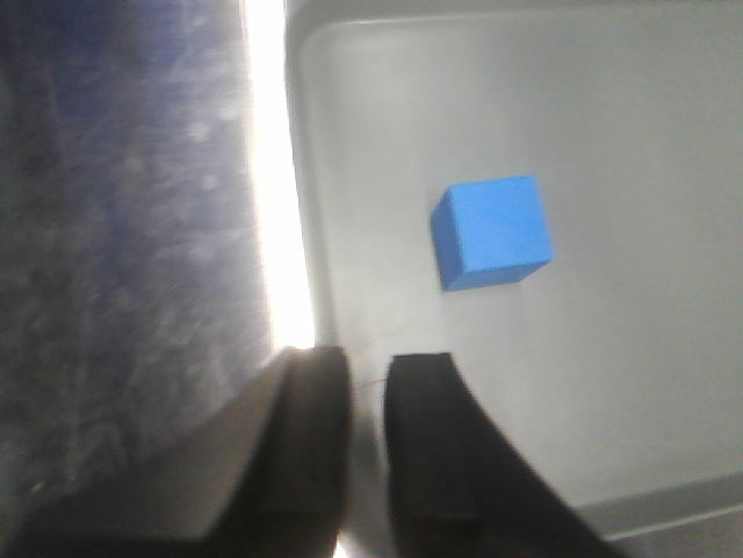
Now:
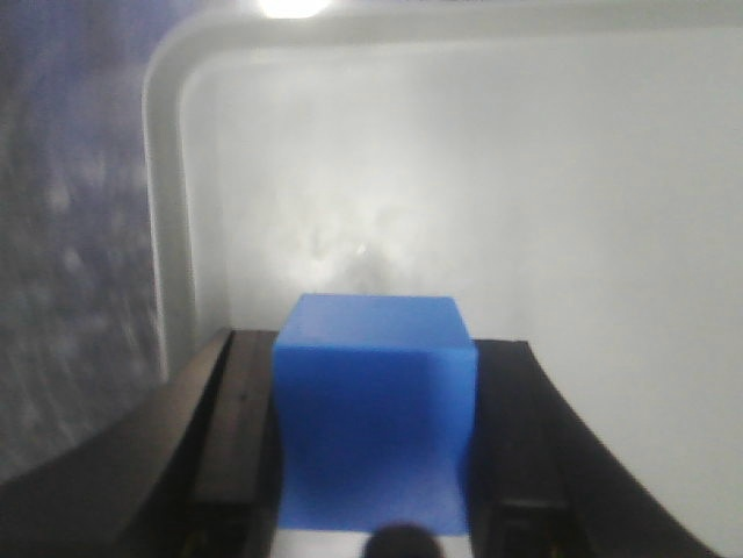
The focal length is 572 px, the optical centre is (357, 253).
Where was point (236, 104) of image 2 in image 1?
[358, 61]
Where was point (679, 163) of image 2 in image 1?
[718, 98]
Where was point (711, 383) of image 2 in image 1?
out of view
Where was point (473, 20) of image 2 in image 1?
out of view
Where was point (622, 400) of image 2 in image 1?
[717, 288]
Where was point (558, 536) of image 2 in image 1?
on the gripper
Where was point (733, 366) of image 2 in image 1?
out of view
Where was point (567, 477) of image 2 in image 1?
on the gripper
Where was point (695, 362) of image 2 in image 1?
out of view
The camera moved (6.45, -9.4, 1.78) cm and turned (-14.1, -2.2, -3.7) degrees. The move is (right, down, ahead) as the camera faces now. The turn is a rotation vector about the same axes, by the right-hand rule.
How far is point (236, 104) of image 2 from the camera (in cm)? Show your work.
In image 1: (358, 61)
Lens distortion: small
Corrected for the turn = (358, 61) rotated by (14.1, 2.2, 3.7) degrees = (401, -113)
Disparity in y = -113 − 104 = -217 px
Pixels from centre = -113 − 253 = -366 px
Depth = (focal length × move down − pixels from centre × move ahead) / disparity = (572 × (-9.4) − (-366) × 1.78) / (-217) = (-5376.8 − (-651.48)) / (-217) = -4725.32 / (-217) = 21.8 cm
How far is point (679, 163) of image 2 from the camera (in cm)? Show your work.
In image 1: (718, 98)
Lens distortion: small
Corrected for the turn = (718, 98) rotated by (14.1, 2.2, 3.7) degrees = (804, -45)
Disparity in y = -45 − 163 = -208 px
Pixels from centre = -45 − 253 = -298 px
Depth = (focal length × move down − pixels from centre × move ahead) / disparity = (572 × (-9.4) − (-298) × 1.78) / (-208) = (-5376.8 − (-530.44)) / (-208) = -4846.36 / (-208) = 23.3 cm
